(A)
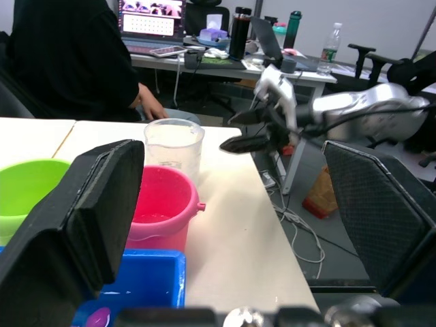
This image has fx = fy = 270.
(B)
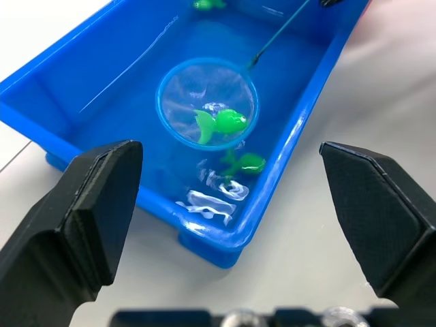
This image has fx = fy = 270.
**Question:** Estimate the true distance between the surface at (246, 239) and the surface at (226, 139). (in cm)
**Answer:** 8.2 cm

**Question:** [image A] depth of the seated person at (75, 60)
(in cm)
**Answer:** 82.4 cm

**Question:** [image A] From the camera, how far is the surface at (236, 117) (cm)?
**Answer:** 42.9 cm

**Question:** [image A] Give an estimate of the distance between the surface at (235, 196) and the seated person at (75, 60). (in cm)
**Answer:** 72.5 cm

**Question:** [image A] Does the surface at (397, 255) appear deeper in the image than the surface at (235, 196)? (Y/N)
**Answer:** N

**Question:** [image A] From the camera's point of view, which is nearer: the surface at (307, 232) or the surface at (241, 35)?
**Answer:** the surface at (241, 35)

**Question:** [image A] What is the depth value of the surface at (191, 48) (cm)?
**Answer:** 106.3 cm

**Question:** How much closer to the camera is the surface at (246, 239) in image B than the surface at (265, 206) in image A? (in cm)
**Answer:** 26.7 cm

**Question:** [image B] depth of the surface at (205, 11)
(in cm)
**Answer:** 29.5 cm

